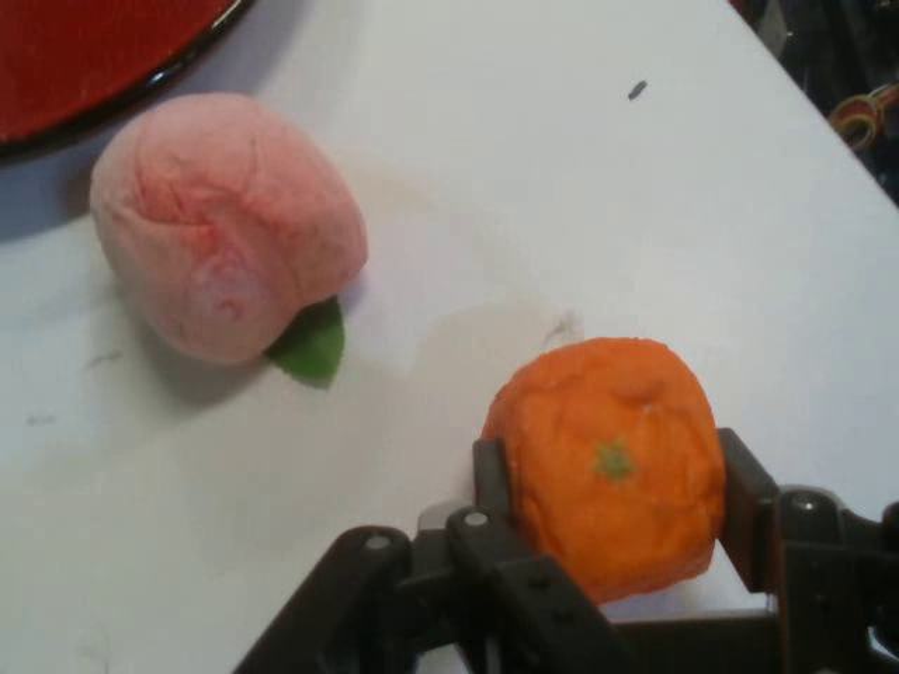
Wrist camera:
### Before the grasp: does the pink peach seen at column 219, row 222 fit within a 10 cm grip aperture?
yes

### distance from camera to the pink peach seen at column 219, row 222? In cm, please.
approximately 20.9 cm

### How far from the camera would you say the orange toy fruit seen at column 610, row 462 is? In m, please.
approximately 0.161 m

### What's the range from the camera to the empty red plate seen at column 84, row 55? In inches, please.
approximately 11.6 in

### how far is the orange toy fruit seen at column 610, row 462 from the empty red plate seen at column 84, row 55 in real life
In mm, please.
approximately 238 mm

